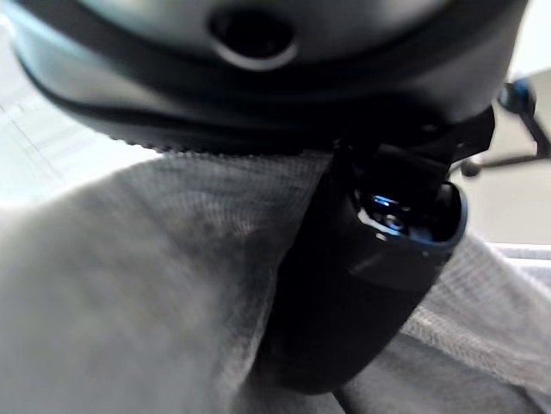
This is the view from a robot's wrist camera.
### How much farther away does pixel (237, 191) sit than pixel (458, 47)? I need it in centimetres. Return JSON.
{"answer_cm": 2.7}

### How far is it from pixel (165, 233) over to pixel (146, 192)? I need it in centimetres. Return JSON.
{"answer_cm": 1.2}

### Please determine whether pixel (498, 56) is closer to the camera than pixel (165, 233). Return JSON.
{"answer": true}

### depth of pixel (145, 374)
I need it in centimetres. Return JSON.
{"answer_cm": 6.2}

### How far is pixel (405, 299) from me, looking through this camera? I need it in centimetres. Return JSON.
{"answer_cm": 6.1}

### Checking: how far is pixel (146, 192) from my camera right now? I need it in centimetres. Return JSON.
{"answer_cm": 7.0}

